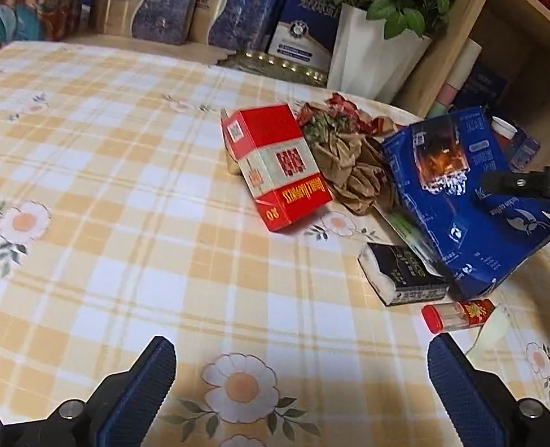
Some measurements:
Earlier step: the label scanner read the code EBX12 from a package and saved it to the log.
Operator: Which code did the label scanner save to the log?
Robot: The label scanner saved the code EBX12.
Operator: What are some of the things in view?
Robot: Red and white box, crumpled brown paper, blue bag, small black pack, plant in a white pot
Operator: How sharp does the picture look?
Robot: The main objects are fairly clear, but fine details and small print look smeared.
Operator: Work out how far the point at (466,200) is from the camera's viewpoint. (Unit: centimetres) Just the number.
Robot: 26.6
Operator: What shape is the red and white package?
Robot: A rectangular box
